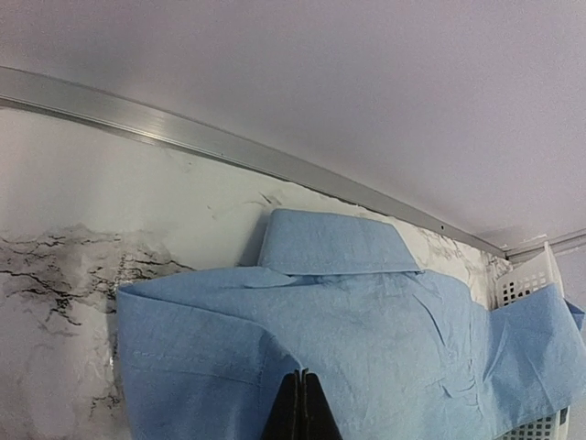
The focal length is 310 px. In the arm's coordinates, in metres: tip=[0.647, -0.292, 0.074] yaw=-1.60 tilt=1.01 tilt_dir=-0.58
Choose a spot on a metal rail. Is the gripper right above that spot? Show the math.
Metal rail: at (228, 151)
Spot straight below the gripper: (235, 374)
Gap right in the picture ≈ -0.004 m
Gap up in the picture ≈ 0.124 m
Picture right, in the arm's axes = (cos(yaw), sin(yaw)) = (cos(-1.60), sin(-1.60)) = (-0.029, -1.000)
Picture up, in the arm's axes = (-sin(yaw), cos(yaw)) = (1.000, -0.029)
Move = gap right × picture right + gap up × picture up = -0.004 × (-0.029, -1.000) + 0.124 × (1.000, -0.029) = (0.124, 0.000) m
Goal = tip + move = (0.647, -0.292) + (0.124, 0.000) = (0.771, -0.292) m
Distance to move = √(0.124² + 0.000²) = 0.124 m
Lined up (within 0.02 m)? 0.124 ≥ 0.02, so no
